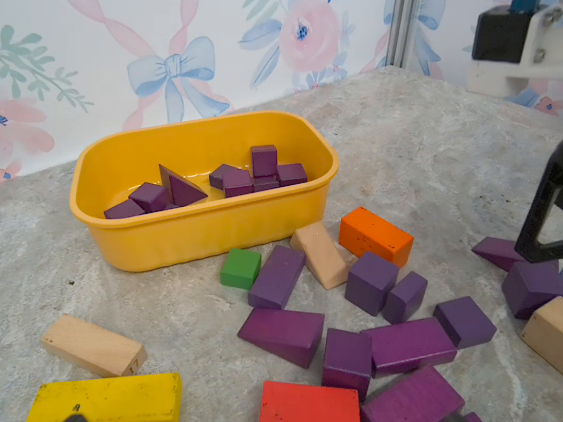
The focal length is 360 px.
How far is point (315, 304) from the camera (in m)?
0.298
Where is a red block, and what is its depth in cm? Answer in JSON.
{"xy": [307, 414], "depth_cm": 21.9}
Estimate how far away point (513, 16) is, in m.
0.213
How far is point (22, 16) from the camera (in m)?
0.424
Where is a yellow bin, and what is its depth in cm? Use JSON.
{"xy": [143, 242], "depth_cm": 29.8}
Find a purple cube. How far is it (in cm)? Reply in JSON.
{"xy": [468, 327], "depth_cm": 26.2}
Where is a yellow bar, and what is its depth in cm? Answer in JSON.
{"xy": [129, 403], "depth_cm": 22.5}
